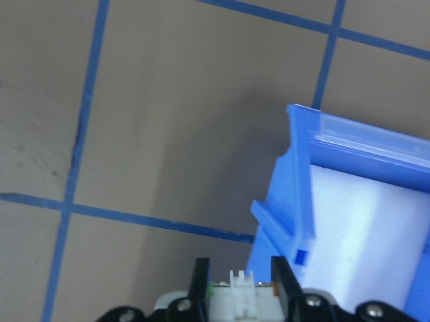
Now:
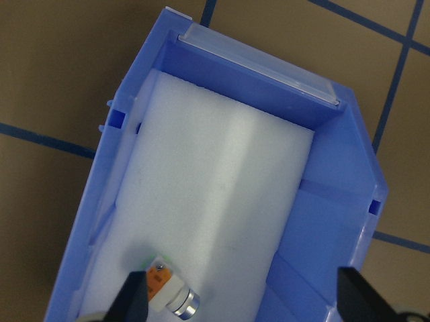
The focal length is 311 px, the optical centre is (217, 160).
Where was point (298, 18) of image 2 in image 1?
[417, 75]
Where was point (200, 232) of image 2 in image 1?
hidden
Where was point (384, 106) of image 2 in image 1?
out of view
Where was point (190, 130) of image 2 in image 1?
hidden
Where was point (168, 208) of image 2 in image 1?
hidden
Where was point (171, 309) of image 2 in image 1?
out of view
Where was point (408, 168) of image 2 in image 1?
out of view
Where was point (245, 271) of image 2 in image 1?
out of view
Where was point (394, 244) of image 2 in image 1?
out of view
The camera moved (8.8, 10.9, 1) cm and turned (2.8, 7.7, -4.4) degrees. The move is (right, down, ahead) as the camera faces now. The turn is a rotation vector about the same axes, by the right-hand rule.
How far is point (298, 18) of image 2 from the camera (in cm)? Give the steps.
In image 1: (417, 75)
Lens distortion: small
Without the rotation = (417, 75) rotated by (-2.8, -7.7, 4.4) degrees = (365, 109)
Shift in y = 109 - 18 = 91 px
Pixels from centre = 109 - 160 = -51 px
Depth = (focal length · move down - pixels from centre · move ahead) / shift = (311 · 10.9 - (-51) · 1) / 91 = (3389.9 - (-51)) / 91 = 3440.9 / 91 = 37.8 cm
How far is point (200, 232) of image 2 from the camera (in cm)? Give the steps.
In image 1: hidden, so can't triangulate
Estimated depth ≈ 36.5 cm
